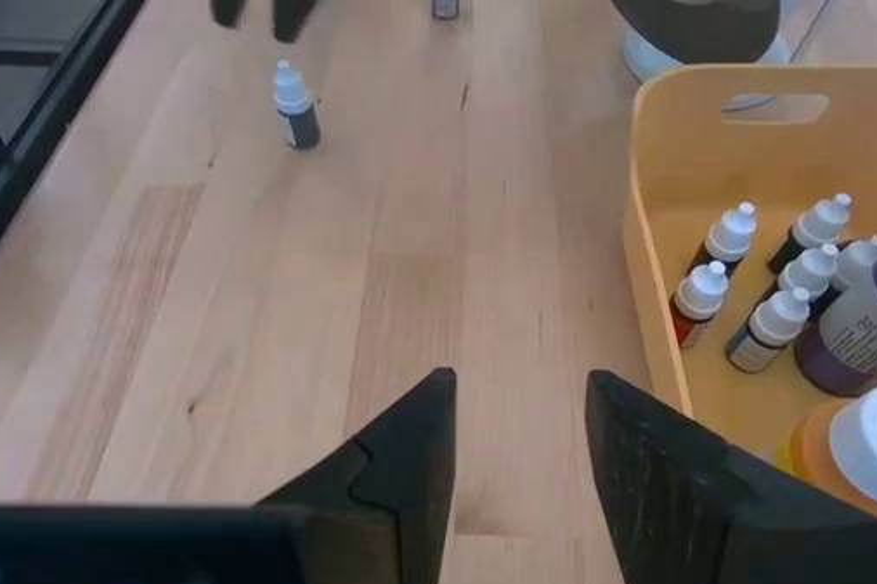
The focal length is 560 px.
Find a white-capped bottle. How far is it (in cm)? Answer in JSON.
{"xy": [701, 293], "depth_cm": 21.5}
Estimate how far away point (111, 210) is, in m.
0.286
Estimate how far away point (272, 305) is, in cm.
25.6
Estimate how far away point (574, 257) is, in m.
0.276
